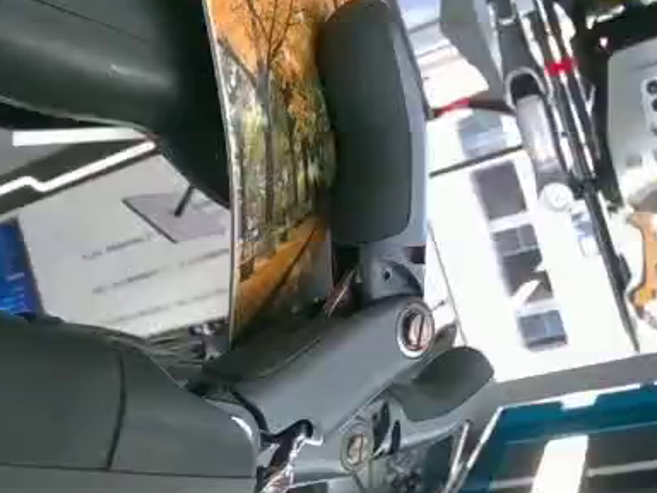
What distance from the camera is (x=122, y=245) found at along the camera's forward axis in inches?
241.61

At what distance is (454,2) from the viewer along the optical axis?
343.7 centimetres

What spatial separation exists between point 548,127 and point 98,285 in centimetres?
516.6

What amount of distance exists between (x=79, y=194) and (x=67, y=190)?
0.443 feet

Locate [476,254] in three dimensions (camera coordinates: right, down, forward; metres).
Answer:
(1.187, 0.053, 5.957)

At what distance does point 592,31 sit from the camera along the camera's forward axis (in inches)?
67.53

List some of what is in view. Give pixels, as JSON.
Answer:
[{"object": "card", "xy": [272, 31]}]

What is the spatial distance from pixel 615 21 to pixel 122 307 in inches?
205.24

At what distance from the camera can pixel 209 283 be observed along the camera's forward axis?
5.85m

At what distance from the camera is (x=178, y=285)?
5.97m

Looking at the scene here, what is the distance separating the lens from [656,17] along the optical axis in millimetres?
1677

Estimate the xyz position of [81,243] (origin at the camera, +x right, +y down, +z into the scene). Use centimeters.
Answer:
(-209.0, -3.2, 630.1)

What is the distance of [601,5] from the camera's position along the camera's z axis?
5.523 ft

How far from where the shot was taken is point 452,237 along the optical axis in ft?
19.78
